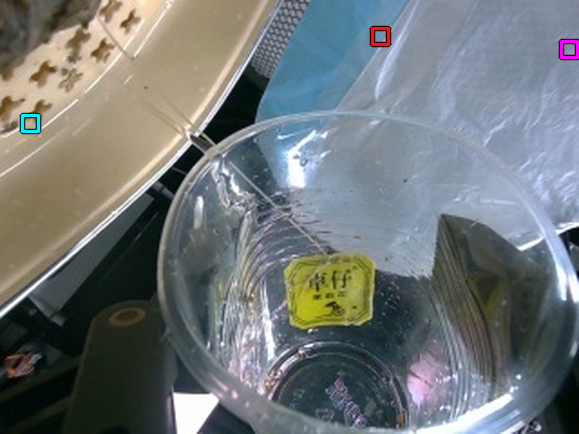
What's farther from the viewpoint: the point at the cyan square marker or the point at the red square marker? The point at the red square marker
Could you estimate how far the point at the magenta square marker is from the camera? 4.9 inches
